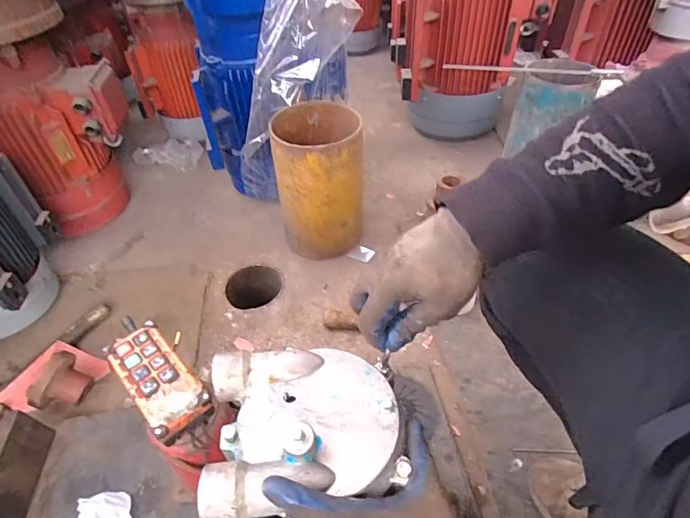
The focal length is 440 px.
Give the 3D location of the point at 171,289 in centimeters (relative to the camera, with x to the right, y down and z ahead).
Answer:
(-43.8, 7.6, 110.4)

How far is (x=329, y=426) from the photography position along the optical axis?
38.8cm

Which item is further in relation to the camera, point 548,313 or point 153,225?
point 153,225

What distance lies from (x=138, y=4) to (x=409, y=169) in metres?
0.94

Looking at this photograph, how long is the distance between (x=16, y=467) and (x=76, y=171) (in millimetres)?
731

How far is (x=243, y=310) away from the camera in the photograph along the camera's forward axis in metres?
1.05

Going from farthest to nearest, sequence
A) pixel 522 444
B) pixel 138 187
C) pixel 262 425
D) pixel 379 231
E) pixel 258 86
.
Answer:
pixel 138 187
pixel 379 231
pixel 258 86
pixel 522 444
pixel 262 425

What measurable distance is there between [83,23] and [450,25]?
118.5 cm

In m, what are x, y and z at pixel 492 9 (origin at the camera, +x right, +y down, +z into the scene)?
(0.425, -0.722, 1.264)

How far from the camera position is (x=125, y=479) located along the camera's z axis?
31.14 inches

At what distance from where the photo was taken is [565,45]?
1.43 metres

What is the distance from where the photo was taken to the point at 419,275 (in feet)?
1.26

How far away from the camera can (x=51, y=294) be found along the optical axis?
1.05m

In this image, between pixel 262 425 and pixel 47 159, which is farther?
pixel 47 159

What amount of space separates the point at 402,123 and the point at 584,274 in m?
1.29

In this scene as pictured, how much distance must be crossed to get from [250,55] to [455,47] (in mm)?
676

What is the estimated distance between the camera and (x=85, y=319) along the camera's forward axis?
3.369 ft

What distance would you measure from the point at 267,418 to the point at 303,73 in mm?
897

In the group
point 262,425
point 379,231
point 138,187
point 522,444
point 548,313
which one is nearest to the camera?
point 262,425

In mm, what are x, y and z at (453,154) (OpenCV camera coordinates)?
(357, -343, 1439)

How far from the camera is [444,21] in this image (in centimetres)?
130.3

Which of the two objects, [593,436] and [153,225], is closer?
[593,436]

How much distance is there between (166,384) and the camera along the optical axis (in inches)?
21.15
